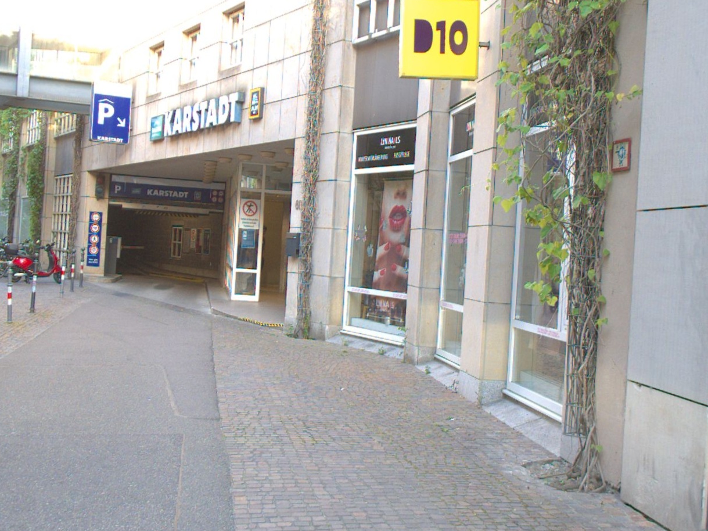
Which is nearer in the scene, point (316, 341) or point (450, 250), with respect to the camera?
point (450, 250)

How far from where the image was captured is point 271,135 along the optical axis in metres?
17.2

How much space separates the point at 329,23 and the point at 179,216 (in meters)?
15.5

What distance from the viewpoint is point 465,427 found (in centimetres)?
829

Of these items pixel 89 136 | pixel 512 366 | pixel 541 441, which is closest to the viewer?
pixel 541 441

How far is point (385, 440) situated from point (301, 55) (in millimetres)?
10055

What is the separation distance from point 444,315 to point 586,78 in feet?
20.5

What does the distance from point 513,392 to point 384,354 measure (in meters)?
4.35

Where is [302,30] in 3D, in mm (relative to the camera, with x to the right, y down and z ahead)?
(-895, -3925, 16321)

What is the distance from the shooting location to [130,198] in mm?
29093

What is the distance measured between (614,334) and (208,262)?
2721 cm

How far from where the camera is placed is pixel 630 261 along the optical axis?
6272mm

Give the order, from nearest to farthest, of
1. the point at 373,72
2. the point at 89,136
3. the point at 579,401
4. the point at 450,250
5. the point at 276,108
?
the point at 579,401 < the point at 450,250 < the point at 373,72 < the point at 276,108 < the point at 89,136

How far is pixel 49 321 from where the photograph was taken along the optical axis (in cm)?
1684

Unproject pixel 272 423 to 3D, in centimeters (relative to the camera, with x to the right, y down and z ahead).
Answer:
(-69, 127, 791)

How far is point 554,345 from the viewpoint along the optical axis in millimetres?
8811

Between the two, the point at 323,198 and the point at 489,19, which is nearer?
the point at 489,19

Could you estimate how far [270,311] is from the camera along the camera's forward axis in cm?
1918

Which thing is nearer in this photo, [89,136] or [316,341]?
[316,341]

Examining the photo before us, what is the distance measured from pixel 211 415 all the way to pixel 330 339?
699 centimetres

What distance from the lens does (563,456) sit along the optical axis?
24.2ft

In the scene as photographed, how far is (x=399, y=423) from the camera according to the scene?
27.1 feet

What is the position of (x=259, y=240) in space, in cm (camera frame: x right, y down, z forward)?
(-266, -69, 2645)
